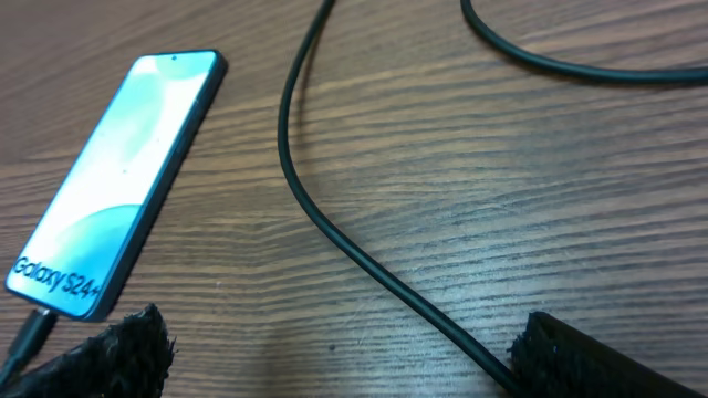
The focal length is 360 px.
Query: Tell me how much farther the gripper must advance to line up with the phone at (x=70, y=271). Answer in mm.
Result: About 70 millimetres, forward only.
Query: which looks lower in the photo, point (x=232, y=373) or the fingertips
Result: In the photo, point (x=232, y=373) appears lower than the fingertips.
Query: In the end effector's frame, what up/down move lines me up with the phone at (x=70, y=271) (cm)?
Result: It's 3.4 centimetres down in the gripper's frame.
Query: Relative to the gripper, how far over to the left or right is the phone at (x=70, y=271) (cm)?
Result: Roughly 13.7 centimetres left.
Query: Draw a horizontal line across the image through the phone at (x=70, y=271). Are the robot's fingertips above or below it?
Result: In the image, the robot's fingertips are below the phone at (x=70, y=271).
